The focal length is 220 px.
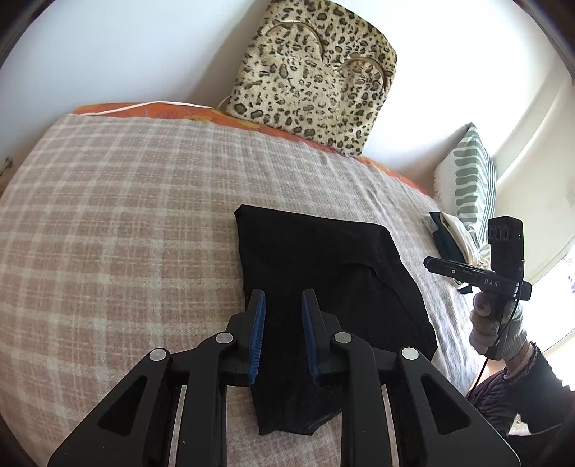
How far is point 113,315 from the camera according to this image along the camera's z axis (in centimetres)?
12.9

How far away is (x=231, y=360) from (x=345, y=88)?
55.9cm

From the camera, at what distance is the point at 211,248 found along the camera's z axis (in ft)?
0.676

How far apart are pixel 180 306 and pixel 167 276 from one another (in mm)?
30

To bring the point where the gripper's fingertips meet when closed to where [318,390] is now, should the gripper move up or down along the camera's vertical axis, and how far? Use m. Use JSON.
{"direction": "down", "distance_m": 0.091}

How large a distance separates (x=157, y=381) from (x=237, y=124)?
432 mm

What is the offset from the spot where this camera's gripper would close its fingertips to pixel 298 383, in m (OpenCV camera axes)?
(0.011, 0.080, 0.019)

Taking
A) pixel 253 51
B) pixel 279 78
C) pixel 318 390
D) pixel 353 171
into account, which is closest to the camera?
pixel 318 390

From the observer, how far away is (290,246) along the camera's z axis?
0.231m

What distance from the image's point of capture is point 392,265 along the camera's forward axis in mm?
292

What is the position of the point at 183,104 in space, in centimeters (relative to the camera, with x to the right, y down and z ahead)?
(-20.6, -27.6, 35.8)

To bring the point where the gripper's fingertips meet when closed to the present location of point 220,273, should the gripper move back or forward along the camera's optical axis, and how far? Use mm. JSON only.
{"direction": "forward", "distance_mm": 65}

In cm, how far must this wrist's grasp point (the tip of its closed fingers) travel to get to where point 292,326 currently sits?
6.3

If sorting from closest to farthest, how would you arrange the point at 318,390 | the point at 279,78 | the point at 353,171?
the point at 318,390 < the point at 279,78 < the point at 353,171

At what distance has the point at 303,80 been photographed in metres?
0.386

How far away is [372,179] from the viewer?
486mm

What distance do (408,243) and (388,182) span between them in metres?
0.218

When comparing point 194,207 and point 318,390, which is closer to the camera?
point 318,390

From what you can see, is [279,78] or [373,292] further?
[279,78]

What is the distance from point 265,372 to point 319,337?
10.0 cm

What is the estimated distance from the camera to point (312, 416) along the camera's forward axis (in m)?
0.136

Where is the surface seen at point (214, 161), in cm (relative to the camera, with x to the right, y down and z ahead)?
(-9.6, -10.7, 28.2)

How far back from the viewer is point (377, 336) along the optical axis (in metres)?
0.209

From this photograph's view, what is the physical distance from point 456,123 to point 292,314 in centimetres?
102.8

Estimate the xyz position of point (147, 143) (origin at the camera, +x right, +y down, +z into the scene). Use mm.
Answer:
(-195, -136, 249)

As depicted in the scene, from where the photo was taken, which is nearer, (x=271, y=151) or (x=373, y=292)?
(x=373, y=292)

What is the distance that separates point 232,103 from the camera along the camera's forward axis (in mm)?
378
